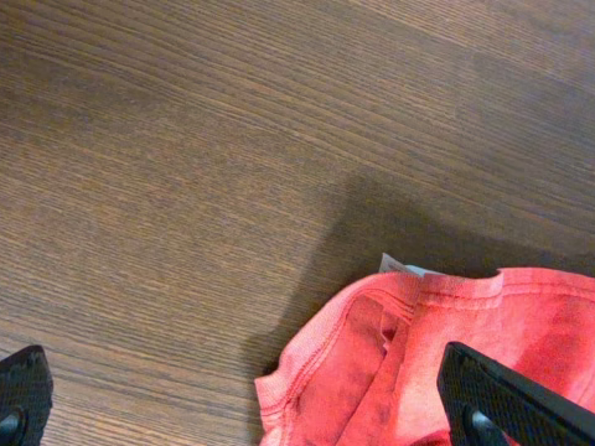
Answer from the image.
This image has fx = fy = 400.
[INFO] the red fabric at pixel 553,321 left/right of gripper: right
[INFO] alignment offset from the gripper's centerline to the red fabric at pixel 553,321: right by 16.9 cm; down by 7.2 cm
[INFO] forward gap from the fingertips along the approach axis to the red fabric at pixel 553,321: 10.3 cm
